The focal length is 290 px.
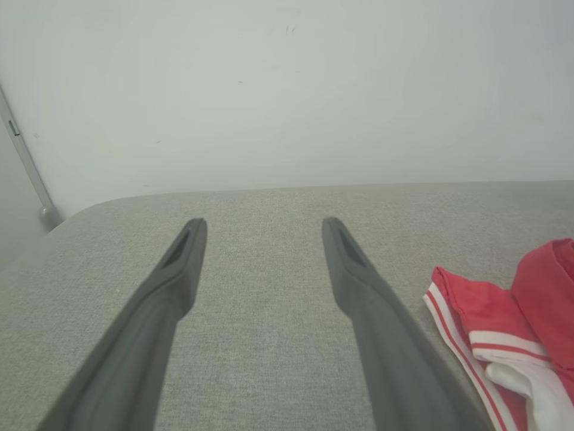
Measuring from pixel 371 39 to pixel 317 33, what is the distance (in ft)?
0.350

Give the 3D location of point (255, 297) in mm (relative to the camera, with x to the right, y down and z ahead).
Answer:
(-30, 77, 279)

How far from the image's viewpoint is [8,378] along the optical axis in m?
0.218

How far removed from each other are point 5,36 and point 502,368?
3.157 ft

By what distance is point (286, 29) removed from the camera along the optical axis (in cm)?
55.9

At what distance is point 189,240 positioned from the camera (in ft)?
0.292

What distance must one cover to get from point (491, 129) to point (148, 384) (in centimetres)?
79.6

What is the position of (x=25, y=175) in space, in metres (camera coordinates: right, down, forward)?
(-0.664, -0.102, 0.696)

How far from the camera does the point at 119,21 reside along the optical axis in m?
0.554

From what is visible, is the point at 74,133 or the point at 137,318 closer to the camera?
the point at 137,318

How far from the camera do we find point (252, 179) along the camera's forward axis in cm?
72.5

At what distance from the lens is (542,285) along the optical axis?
199 millimetres

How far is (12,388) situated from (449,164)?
80.7 cm

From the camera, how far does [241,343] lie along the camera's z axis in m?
0.238

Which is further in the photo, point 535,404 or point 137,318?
point 535,404

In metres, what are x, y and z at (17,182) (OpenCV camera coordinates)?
(-0.665, -0.081, 0.674)

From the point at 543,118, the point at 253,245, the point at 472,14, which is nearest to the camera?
the point at 253,245

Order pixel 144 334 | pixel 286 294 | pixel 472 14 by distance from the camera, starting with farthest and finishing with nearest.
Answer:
pixel 472 14
pixel 286 294
pixel 144 334

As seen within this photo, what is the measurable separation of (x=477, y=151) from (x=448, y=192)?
314 millimetres

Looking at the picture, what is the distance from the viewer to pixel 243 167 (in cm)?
71.0

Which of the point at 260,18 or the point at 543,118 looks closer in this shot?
the point at 260,18

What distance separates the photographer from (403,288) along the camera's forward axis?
0.920 feet

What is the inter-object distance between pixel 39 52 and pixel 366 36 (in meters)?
0.692
